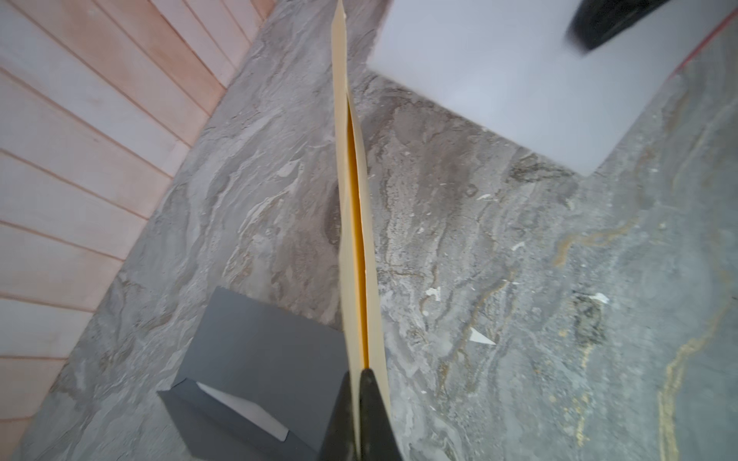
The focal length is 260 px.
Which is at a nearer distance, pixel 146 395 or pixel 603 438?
pixel 603 438

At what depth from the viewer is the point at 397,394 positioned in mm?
213

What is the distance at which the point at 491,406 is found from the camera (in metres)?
0.19

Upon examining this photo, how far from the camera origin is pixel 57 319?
0.34 m

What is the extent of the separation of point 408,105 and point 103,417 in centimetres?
49.2

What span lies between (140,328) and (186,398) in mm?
121

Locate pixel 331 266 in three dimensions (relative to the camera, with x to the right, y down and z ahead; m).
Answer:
(-0.033, 0.031, 0.275)

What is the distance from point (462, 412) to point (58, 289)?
0.50m

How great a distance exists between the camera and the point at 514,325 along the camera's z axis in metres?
0.21

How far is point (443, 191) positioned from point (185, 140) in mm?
439

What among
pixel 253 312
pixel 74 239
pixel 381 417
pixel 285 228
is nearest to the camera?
pixel 381 417

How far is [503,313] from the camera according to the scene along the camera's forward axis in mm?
213

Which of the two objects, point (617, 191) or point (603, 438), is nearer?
point (603, 438)

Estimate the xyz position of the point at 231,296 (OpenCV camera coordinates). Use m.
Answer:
(-0.151, 0.065, 0.298)

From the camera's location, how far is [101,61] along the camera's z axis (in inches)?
13.50

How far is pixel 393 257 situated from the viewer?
25.8 cm

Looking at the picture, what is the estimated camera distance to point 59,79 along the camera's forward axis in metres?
0.31
